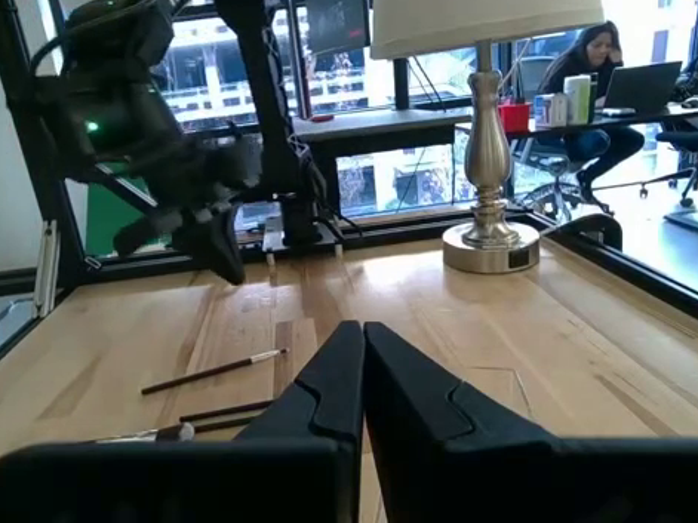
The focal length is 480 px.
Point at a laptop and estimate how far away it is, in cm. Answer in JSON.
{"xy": [642, 85], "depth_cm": 259.1}
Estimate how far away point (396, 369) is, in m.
0.081
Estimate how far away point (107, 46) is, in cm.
39.4
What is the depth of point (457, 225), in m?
0.721
